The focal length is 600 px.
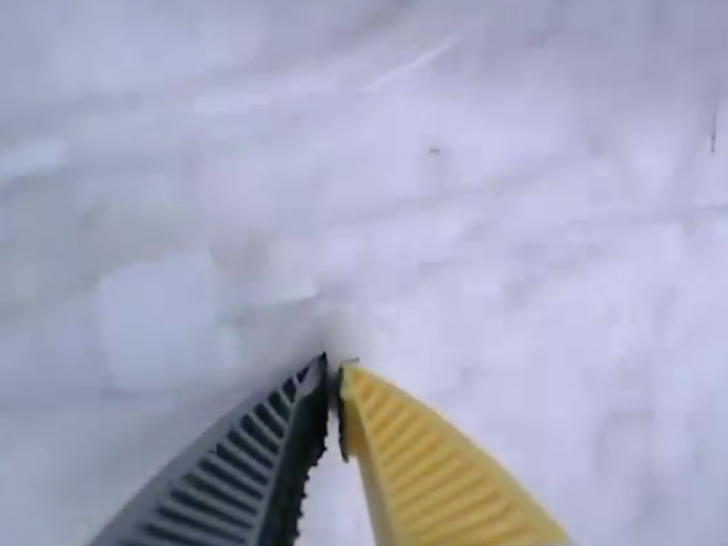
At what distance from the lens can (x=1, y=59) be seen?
0.11m

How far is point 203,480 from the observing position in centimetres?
9.3

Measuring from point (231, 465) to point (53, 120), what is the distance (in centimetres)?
7.3

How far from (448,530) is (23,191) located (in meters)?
0.10

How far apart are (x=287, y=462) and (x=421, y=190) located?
0.203 ft

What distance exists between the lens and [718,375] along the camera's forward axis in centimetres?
14.7

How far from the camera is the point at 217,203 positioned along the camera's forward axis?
121 mm

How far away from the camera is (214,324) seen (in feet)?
0.41

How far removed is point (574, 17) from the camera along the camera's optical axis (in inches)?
5.09

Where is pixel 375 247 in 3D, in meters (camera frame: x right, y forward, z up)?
(0.002, 0.128, 0.005)

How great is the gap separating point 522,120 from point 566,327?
4.8cm

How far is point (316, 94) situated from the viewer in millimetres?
122

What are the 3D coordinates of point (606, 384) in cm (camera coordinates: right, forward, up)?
(5.8, 14.2, -2.7)

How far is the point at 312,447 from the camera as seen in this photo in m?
0.11

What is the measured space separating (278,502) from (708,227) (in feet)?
0.38

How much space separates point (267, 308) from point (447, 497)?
0.177 ft

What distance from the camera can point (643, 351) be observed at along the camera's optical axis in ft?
0.47

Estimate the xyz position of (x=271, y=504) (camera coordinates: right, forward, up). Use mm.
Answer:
(-14, 91, -35)
